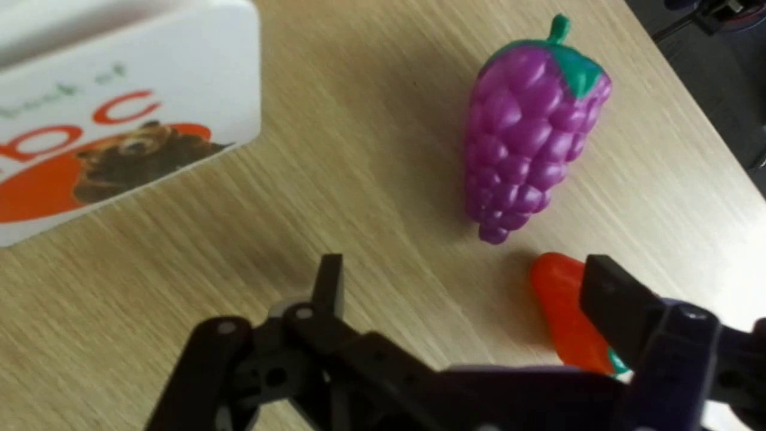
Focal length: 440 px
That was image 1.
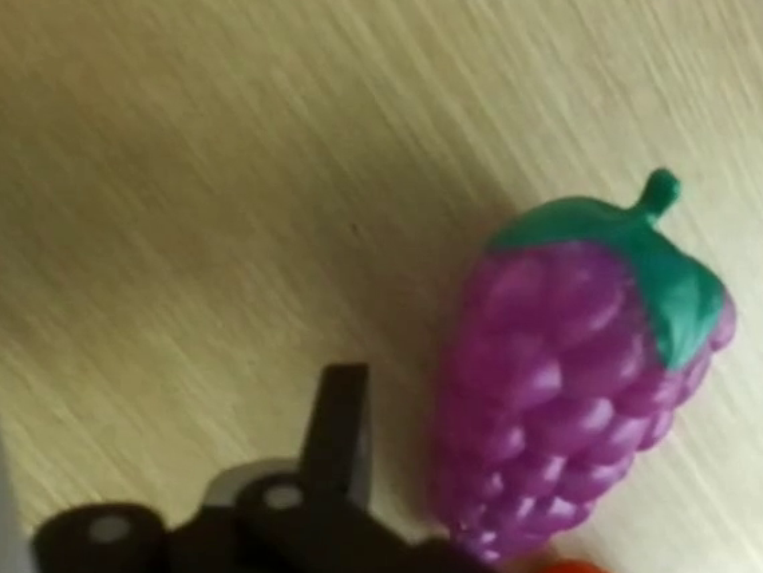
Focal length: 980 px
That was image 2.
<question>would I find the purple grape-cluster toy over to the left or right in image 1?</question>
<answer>Right</answer>
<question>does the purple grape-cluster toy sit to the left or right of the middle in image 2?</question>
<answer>Right</answer>
